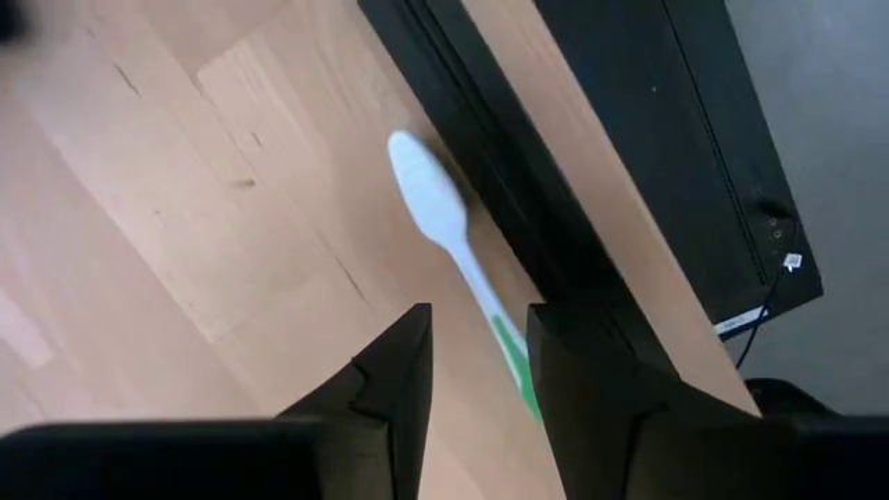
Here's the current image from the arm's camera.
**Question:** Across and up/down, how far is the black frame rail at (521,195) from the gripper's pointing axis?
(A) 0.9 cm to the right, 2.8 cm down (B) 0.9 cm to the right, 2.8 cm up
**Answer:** B

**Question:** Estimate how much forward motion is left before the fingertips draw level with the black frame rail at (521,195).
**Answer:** 1.6 cm

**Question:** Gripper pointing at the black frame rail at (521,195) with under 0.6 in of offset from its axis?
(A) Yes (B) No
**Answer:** B

